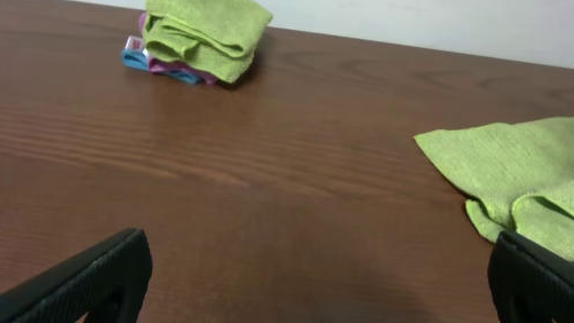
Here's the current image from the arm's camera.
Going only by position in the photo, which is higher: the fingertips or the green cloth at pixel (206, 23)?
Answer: The green cloth at pixel (206, 23) is higher in the photo.
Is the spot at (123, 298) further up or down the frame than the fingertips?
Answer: In the frame, the spot at (123, 298) appears further down.
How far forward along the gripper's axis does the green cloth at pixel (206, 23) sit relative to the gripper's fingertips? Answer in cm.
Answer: Along the tool axis, the green cloth at pixel (206, 23) sits beyond the tool tip by 34.0 centimeters.
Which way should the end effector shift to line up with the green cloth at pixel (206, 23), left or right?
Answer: The green cloth at pixel (206, 23) lies to the gripper's left.
